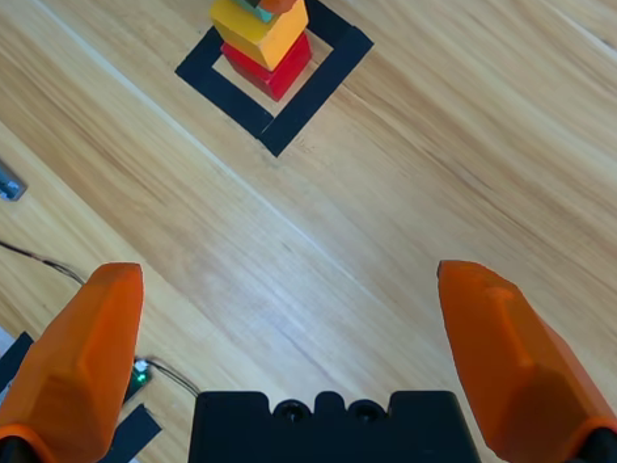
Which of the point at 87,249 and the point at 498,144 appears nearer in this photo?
the point at 498,144

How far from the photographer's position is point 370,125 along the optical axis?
35.8 centimetres

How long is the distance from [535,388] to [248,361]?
0.279 metres

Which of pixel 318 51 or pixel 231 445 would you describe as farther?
pixel 318 51

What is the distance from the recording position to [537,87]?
346mm

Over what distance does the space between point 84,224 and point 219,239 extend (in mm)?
108

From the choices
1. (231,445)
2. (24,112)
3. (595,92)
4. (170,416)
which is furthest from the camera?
(24,112)

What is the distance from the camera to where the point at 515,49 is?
349mm

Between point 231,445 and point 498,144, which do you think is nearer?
point 231,445

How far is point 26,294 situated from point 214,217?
0.163 m

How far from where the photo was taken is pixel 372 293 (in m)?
0.352

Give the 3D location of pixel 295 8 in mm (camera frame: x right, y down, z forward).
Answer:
(-8, -126, 295)

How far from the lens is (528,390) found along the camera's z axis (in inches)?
4.03

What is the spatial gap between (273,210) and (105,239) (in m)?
0.130

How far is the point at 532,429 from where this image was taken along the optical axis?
0.341 feet

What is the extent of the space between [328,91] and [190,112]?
0.331 ft

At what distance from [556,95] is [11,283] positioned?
1.360 ft

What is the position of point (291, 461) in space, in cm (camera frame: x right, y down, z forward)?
(-0.2, 3.2, 7.1)

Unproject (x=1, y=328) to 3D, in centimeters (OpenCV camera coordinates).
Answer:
(-24.1, 7.6, 38.3)

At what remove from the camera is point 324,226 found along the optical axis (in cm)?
35.8

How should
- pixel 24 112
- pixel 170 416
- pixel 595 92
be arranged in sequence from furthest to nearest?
pixel 24 112, pixel 170 416, pixel 595 92

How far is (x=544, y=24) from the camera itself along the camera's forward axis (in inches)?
13.69

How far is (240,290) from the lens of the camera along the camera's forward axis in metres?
0.363
